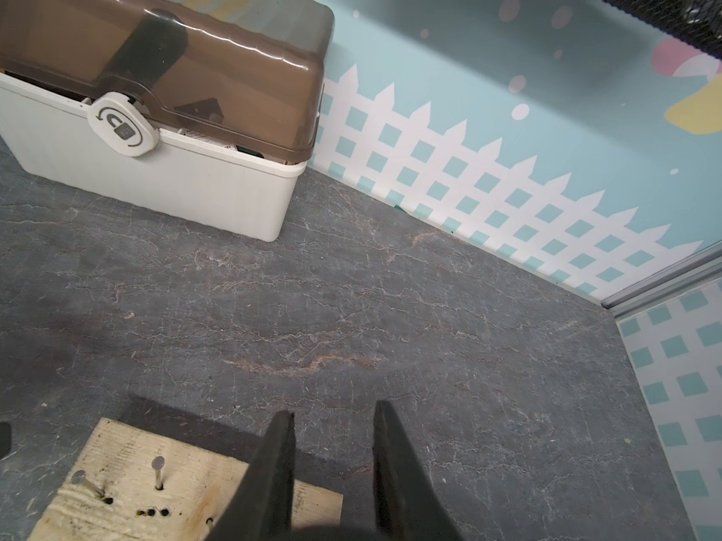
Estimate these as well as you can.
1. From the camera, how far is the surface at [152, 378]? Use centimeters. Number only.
27.2
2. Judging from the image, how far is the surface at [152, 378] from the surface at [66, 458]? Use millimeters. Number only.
77
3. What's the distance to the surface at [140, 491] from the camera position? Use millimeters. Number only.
203
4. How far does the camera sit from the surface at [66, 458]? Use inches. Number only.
8.7
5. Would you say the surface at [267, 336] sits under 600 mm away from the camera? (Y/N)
Y.
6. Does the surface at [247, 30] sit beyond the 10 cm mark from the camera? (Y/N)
Y.
